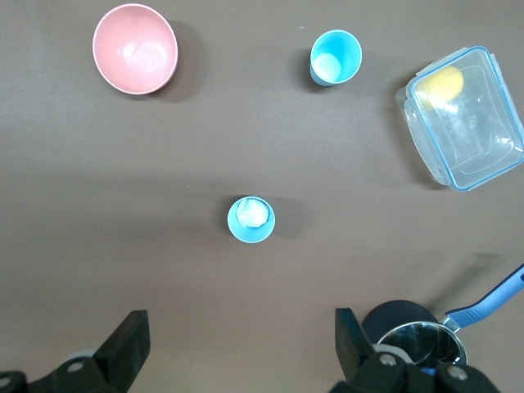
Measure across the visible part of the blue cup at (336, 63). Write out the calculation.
Real size ≈ 8.5 cm
Opposite edges: (336, 29), (336, 83)
Apparent size = 83 − 29 = 54 px
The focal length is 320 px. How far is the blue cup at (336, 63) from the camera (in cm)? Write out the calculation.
Depth = focal length × real size ÷ apparent size = 320 × 8.5 ÷ 54 = 50.4 cm
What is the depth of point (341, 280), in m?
0.610
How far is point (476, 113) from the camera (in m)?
0.502
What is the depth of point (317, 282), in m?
0.611
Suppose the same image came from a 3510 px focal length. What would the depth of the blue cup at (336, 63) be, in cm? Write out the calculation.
Depth = focal length × real size ÷ apparent size = 3510 × 8.5 ÷ 54 = 552.5 cm
